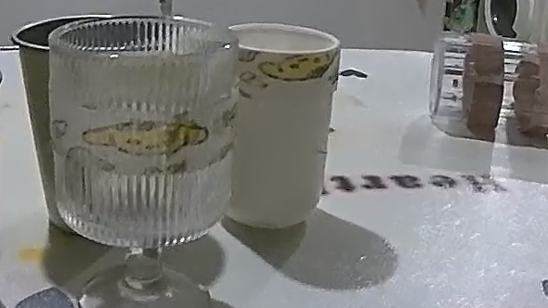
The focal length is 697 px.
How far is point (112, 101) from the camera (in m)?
0.23
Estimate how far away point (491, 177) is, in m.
0.44
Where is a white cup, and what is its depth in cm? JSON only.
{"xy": [279, 125], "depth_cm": 33.3}
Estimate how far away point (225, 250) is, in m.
0.35
